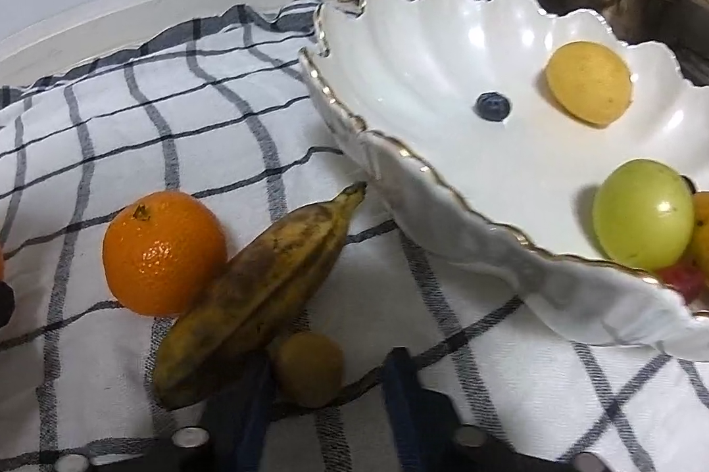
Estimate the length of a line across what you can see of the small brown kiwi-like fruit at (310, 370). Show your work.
Real size ≈ 2.5 cm
Edges: (297, 328), (322, 406)
Size in the image = sqrt((322 - 297)^2 + (406 - 328)^2) = 82 px
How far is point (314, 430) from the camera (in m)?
0.118
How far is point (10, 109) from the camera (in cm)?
26.5
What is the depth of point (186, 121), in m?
0.234
